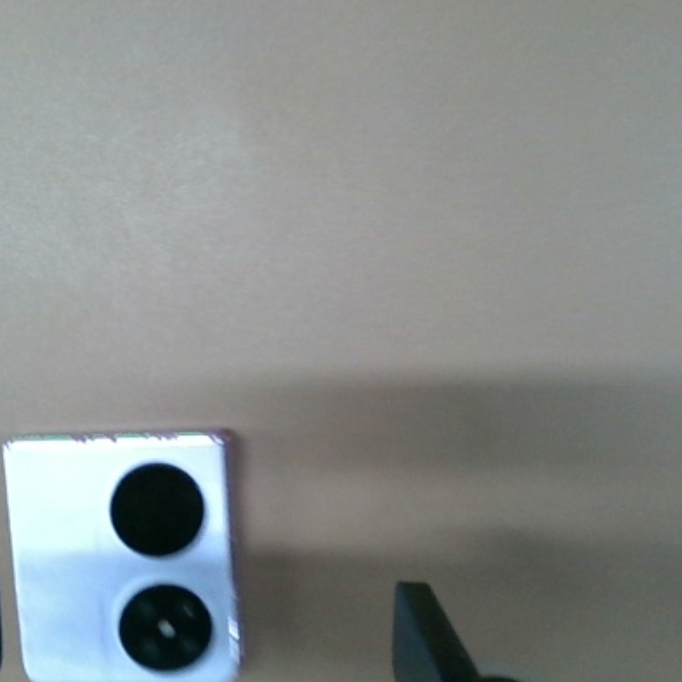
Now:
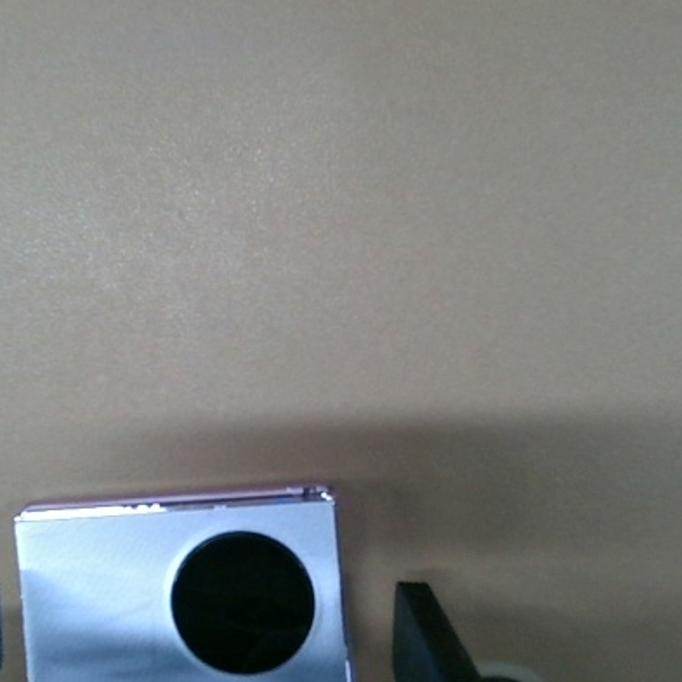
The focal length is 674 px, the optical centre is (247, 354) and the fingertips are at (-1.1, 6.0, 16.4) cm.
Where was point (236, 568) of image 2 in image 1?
[155, 487]
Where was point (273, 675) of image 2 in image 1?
[178, 562]
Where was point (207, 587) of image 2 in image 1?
[133, 497]
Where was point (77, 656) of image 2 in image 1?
[45, 545]
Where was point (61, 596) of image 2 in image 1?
[35, 502]
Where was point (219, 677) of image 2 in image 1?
[141, 559]
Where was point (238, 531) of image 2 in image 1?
[155, 462]
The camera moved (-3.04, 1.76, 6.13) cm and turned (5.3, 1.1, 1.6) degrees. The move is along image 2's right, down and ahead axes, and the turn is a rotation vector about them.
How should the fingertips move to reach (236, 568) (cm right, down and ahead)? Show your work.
Match in image 1: (155, 487)
Lens distortion: small
Without the rotation = (155, 487) rotated by (-5.3, -1.1, -1.6) degrees = (144, 556)
Shift in x = 144 - 236 = -92 px
Pixels from centre = 144 - 247 = -103 px
Depth = (focal length * move right - pixels from centre * move ahead) / shift = (674 * (-3.04) - (-103) * 6.13) / (-92) = (-2048.96 - (-631.39)) / (-92) = -1417.57 / (-92) = 15.4 cm
Right of the camera = (x - centre x) * depth / focal length = (236 - 247) * 15.4 / 674 = -0.3 cm
Down from the camera = (y - centre y) * depth / focal length = (568 - 354) * 15.4 / 674 = 4.9 cm
Offset = (right, down, depth) - fingertips = (-0.3, 4.9, 15.4) - (-1.1, 6.0, 16.4) = (0.8, -1.1, -1.0) cm
Would closing now pinch that exact spot? maybe
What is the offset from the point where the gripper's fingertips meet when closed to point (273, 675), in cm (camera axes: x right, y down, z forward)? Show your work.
Match in image 1: (178, 562)
Lens distortion: small
Without the rotation = (178, 562) rotated by (-5.3, -1.1, -1.6) degrees = (169, 635)
Shift in x = 169 - 273 = -104 px
Pixels from centre = 169 - 247 = -78 px
Depth = (focal length * move right - pixels from centre * move ahead) / shift = (674 * (-3.04) - (-78) * 6.13) / (-104) = (-2048.96 - (-478.14)) / (-104) = -1570.82 / (-104) = 15.1 cm
Right of the camera = (x - centre x) * depth / focal length = (273 - 247) * 15.1 / 674 = 0.6 cm
Down from the camera = (y - centre y) * depth / focal length = (675 - 354) * 15.1 / 674 = 7.2 cm
Offset = (right, down, depth) - fingertips = (0.6, 7.2, 15.1) - (-1.1, 6.0, 16.4) = (1.7, 1.2, -1.3) cm
Would closing now pinch that exact spot? maybe
